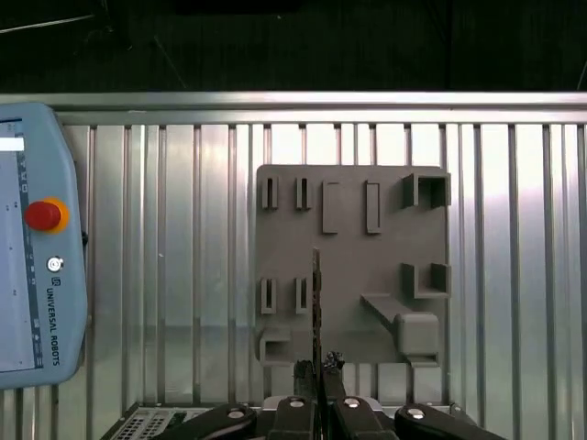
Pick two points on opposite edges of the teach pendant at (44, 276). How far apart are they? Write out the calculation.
Actual size ≈ 28.8 cm
Endpoints: (44, 104), (44, 384)
Size in the image = 384 - 104 = 280 px
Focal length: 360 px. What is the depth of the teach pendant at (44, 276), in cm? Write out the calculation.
Depth = focal length · actual size / size in the image = 360 · 28.8 / 280 = 37.0 cm
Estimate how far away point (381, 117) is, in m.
0.41
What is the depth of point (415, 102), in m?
0.41
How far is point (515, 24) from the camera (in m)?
1.21
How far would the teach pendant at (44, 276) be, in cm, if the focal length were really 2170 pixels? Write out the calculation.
Depth = focal length · actual size / size in the image = 2170 · 28.8 / 280 = 223.2 cm
